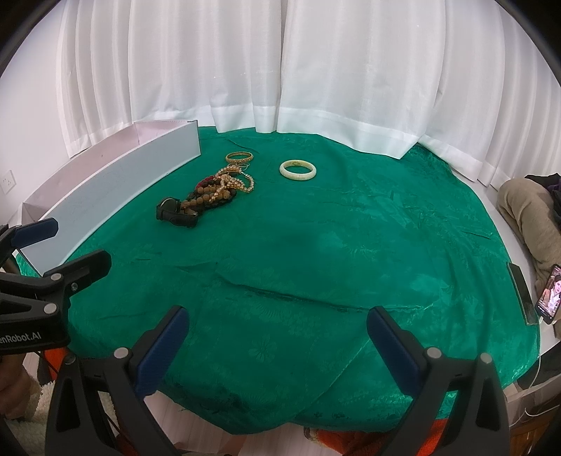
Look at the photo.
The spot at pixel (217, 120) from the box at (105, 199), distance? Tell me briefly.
About 50 cm apart.

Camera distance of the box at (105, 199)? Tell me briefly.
Roughly 34 cm from the viewpoint.

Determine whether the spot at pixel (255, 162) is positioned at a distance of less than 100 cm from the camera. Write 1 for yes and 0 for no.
1

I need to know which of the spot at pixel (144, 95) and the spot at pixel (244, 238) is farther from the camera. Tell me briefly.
the spot at pixel (144, 95)

